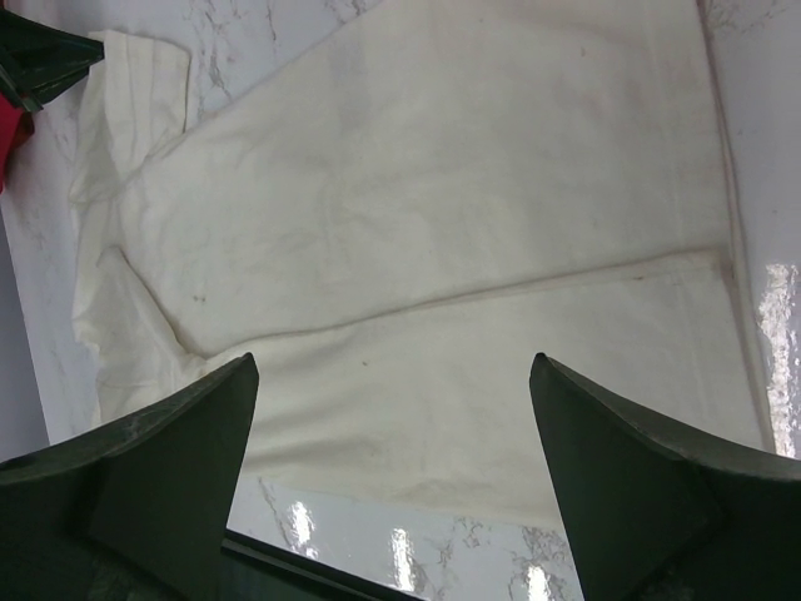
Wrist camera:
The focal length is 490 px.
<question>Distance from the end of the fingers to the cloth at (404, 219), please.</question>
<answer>approximately 19.0 centimetres</answer>
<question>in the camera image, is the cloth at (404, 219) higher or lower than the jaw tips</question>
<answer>higher</answer>
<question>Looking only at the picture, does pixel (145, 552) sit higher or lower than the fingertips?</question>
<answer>lower</answer>
